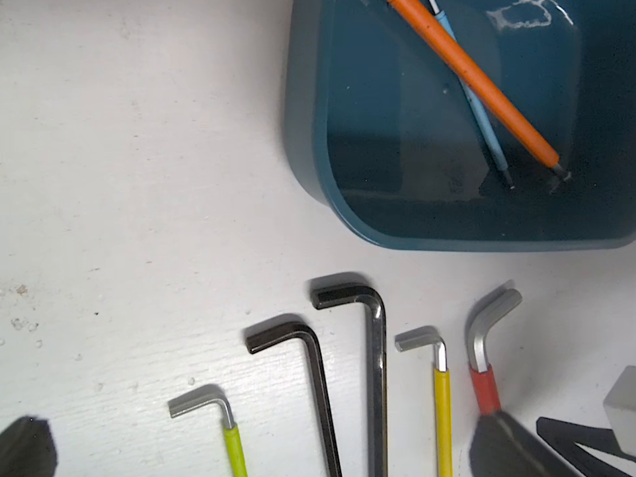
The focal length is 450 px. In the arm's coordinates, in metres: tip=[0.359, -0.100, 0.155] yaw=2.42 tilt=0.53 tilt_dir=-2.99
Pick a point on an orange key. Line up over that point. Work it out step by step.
Orange key: pixel (473, 77)
Spot straight below the gripper: (167, 265)
Offset right in the picture: about 0.178 m
Offset up in the picture: about 0.097 m
Picture right, in the arm's axes = (cos(yaw), sin(yaw)) = (cos(2.42), sin(2.42)) = (-0.751, 0.661)
Picture up, in the arm's axes = (-sin(yaw), cos(yaw)) = (-0.661, -0.751)
Move = offset right * picture right + offset up * picture up = 0.178 * (-0.751, 0.661) + 0.097 * (-0.661, -0.751) = (-0.198, 0.045) m
Goal = tip + move = (0.359, -0.100) + (-0.198, 0.045) = (0.161, -0.055) m
Distance to move = sqrt((-0.198)^2 + 0.045^2) = 0.203 m
Lined up before moving (within 0.02 m)? 0.203 >= 0.02, so no
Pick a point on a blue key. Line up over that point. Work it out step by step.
Blue key: pixel (481, 115)
Spot straight below the gripper: (167, 265)
Offset right in the picture: about 0.199 m
Offset up in the picture: about 0.077 m
Picture right, in the arm's axes = (cos(yaw), sin(yaw)) = (cos(2.42), sin(2.42)) = (-0.751, 0.661)
Picture up, in the arm's axes = (-sin(yaw), cos(yaw)) = (-0.661, -0.751)
Move = offset right * picture right + offset up * picture up = 0.199 * (-0.751, 0.661) + 0.077 * (-0.661, -0.751) = (-0.200, 0.074) m
Goal = tip + move = (0.359, -0.100) + (-0.200, 0.074) = (0.159, -0.026) m
Distance to move = sqrt((-0.200)^2 + 0.074^2) = 0.213 m
Lined up before moving (within 0.02 m)? 0.213 >= 0.02, so no
